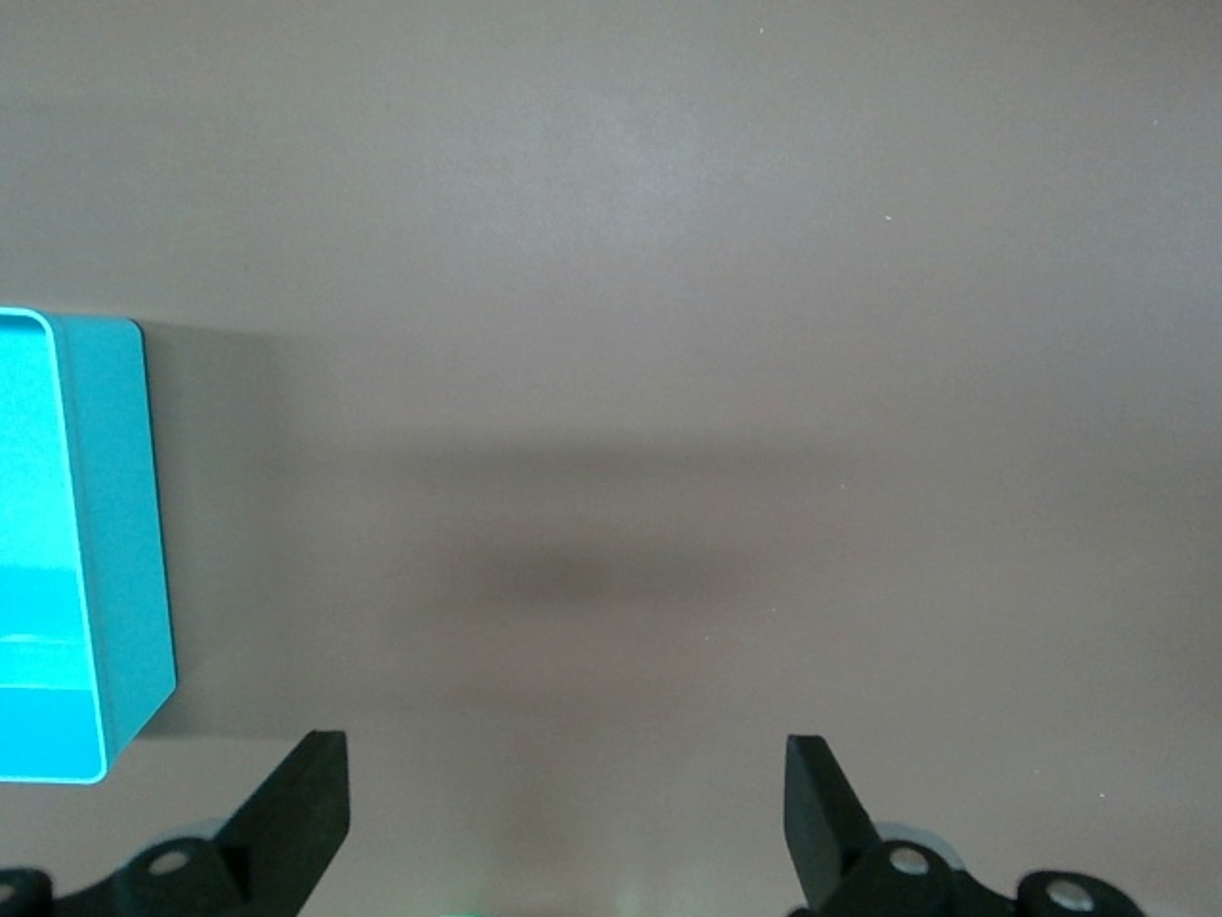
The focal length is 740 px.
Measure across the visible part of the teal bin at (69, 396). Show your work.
Physical span ≈ 32.4 cm
Edges: (87, 318), (87, 782)
Span in the image = 782 − 318 = 464 px
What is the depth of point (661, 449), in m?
0.55
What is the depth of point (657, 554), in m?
0.57
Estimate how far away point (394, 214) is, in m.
0.51
